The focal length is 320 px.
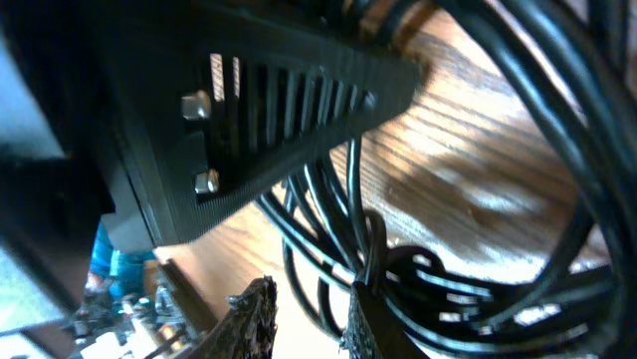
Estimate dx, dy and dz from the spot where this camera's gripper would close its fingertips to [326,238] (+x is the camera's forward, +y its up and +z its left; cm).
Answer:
(3.6, 1.0, -0.5)

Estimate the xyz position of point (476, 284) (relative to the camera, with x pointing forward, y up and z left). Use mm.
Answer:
(109, -36, -55)

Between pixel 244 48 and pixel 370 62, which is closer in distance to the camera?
pixel 244 48

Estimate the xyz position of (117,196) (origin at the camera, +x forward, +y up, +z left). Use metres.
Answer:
(0.061, -0.004, 0.038)

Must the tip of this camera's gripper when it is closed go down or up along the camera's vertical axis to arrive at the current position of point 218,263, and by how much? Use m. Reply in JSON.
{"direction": "down", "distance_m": 0.048}

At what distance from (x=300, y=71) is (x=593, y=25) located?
0.063 metres

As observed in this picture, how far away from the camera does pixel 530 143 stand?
88 mm

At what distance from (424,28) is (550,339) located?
96 mm

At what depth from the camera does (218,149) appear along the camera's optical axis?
72 millimetres

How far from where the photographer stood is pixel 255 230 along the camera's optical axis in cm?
22.9

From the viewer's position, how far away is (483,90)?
0.091 meters

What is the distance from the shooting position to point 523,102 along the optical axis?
7.9 centimetres

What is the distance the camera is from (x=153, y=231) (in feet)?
0.235

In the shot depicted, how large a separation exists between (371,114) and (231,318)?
0.207ft

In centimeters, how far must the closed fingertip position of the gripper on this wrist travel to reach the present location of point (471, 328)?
5.5

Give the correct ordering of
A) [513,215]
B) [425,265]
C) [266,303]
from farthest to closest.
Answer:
1. [425,265]
2. [513,215]
3. [266,303]

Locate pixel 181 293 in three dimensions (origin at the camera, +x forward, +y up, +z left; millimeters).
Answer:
(411, -147, 171)

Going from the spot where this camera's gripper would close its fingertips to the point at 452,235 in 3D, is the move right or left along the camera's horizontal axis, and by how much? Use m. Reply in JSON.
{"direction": "right", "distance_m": 0.050}

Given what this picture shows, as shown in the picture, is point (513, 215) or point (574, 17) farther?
point (513, 215)

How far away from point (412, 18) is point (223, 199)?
0.255 ft

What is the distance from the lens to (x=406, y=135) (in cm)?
11.5

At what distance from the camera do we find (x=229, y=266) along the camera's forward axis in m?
0.293

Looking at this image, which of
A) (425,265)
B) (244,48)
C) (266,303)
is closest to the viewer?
(244,48)

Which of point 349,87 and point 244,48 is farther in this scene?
point 349,87

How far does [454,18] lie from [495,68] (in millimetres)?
18

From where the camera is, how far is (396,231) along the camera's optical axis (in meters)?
0.134
